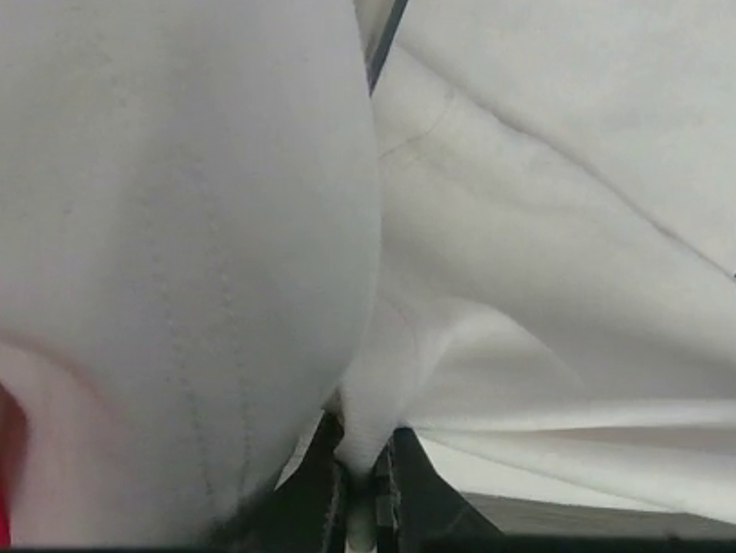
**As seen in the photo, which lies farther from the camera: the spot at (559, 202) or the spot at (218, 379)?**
spot at (559, 202)

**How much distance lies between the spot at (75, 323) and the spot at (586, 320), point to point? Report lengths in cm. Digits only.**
17

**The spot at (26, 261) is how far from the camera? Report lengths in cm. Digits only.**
10

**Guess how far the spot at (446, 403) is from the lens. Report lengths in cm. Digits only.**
19

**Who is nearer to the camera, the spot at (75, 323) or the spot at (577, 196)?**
spot at (75, 323)

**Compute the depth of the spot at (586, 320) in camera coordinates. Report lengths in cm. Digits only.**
23

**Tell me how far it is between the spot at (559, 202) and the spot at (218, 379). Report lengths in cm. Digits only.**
13

